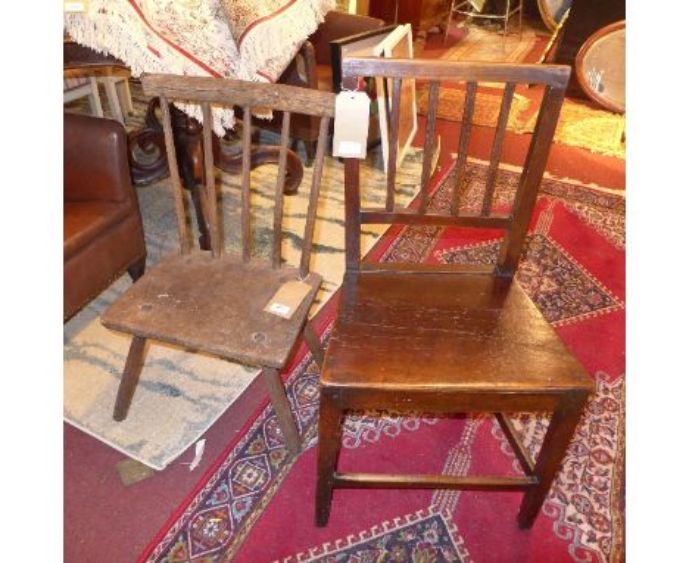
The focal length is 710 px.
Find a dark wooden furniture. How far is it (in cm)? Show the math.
Position in the image: (449, 307)
Opposite edges: (440, 484), (463, 64)
Size in pixels = sqrt((463 - 440)^2 + (484 - 64)^2) = 421 px
Real size ≈ 76.1 cm
Distance = focal length * real size / size in pixels = 710 * 76.1 / 421 = 128.3 cm
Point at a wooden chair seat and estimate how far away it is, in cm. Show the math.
Position in the image: (445, 338)
Opposite edges: (336, 326), (574, 358)
Size in pixels = sqrt((574 - 336)^2 + (358 - 326)^2) = 240 px
Real size ≈ 44.0 cm
Distance = focal length * real size / size in pixels = 710 * 44.0 / 240 = 130.2 cm
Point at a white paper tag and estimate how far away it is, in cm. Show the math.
Position in the image: (351, 124)
Opposite edges: (348, 156), (354, 92)
Size in pixels = sqrt((354 - 348)^2 + (156 - 92)^2) = 64 px
Real size ≈ 11.7 cm
Distance = focal length * real size / size in pixels = 710 * 11.7 / 64 = 129.8 cm
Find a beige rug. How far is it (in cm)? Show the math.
Position in the image: (181, 372)
Opposite edges: (84, 431), (379, 148)
Size in pixels = sqrt((379 - 84)^2 + (431 - 148)^2) = 409 px
Real size ≈ 99.0 cm
Distance = focal length * real size / size in pixels = 710 * 99.0 / 409 = 171.9 cm
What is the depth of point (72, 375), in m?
1.707
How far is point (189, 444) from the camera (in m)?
1.566
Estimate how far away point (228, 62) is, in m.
1.639
